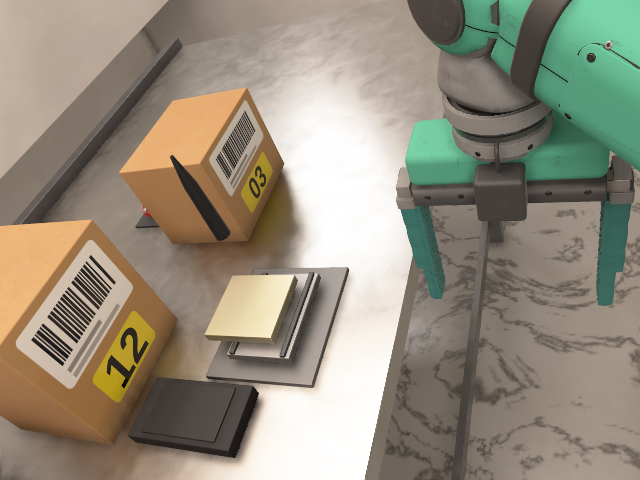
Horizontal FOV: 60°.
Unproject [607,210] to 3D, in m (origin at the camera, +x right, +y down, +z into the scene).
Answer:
(0.201, -0.021, 0.388)

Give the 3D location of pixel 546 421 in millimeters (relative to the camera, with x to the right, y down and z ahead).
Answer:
(571, 458, 1400)

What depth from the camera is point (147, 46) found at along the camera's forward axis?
3.07 m

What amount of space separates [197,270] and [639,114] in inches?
30.30

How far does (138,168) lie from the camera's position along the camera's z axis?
87.0cm

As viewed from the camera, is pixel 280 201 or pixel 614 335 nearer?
pixel 280 201

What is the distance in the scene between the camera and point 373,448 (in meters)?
0.61

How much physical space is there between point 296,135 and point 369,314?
498 mm

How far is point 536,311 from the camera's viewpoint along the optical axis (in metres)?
1.62

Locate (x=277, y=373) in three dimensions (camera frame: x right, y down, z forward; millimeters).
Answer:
(-54, 170, 707)

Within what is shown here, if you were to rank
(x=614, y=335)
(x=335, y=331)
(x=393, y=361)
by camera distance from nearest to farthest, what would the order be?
(x=393, y=361) < (x=335, y=331) < (x=614, y=335)

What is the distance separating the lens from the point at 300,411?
2.186ft

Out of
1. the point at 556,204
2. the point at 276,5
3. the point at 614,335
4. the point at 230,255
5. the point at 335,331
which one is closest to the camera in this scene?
the point at 335,331

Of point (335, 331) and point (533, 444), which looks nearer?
point (335, 331)

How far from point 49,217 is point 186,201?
51.0cm

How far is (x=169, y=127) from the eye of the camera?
93.5 centimetres

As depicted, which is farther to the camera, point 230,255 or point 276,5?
point 276,5

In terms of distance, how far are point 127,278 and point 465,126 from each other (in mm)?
558

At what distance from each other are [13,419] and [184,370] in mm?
245

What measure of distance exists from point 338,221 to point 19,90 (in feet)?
4.12

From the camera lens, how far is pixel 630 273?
1606 mm

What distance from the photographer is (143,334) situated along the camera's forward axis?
784 mm

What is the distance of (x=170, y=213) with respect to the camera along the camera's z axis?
92.7cm
